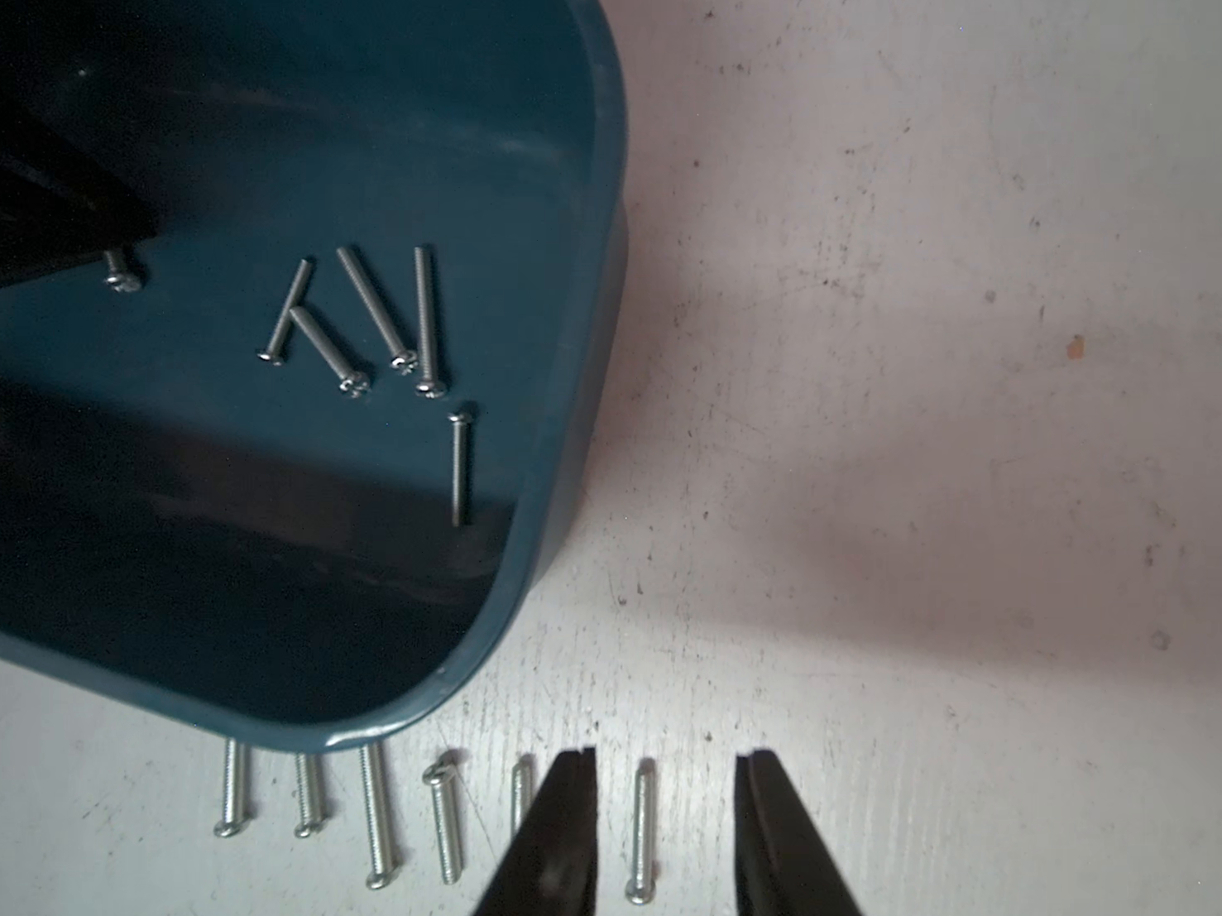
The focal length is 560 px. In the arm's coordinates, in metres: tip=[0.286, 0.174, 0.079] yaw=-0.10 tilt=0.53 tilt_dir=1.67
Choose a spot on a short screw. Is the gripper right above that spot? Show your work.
Short screw: at (441, 776)
Going straight down, the gripper lands at: (714, 664)
Offset right in the picture ≈ -0.084 m
Offset up in the picture ≈ -0.035 m
Picture right, in the arm's axes = (cos(yaw), sin(yaw)) = (cos(-0.10), sin(-0.10)) = (0.995, -0.100)
Picture up, in the arm's axes = (-sin(yaw), cos(yaw)) = (0.100, 0.995)
Move = offset right × picture right + offset up × picture up = -0.084 × (0.995, -0.100) + (-0.035) × (0.100, 0.995) = (-0.087, -0.026) m
Goal = tip + move = (0.286, 0.174) + (-0.087, -0.026) = (0.199, 0.148) m
Length of the move = √((-0.087)² + (-0.026)²) = 0.091 m
Lined up (within 0.02 m)? 0.091 ≥ 0.02, so no
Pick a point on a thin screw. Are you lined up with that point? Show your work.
Thin screw: at (402, 359)
Going straight down, the gripper lands at: (714, 664)
Offset right in the picture ≈ -0.096 m
Offset up in the picture ≈ 0.085 m
Picture right, in the arm's axes = (cos(yaw), sin(yaw)) = (cos(-0.10), sin(-0.10)) = (0.995, -0.100)
Picture up, in the arm's axes = (-sin(yaw), cos(yaw)) = (0.100, 0.995)
Move = offset right × picture right + offset up × picture up = -0.096 × (0.995, -0.100) + 0.085 × (0.100, 0.995) = (-0.087, 0.094) m
Goal = tip + move = (0.286, 0.174) + (-0.087, 0.094) = (0.199, 0.268) m
Length of the move = √((-0.087)² + 0.094²) = 0.128 m
Lined up (within 0.02 m)? 0.128 ≥ 0.02, so no
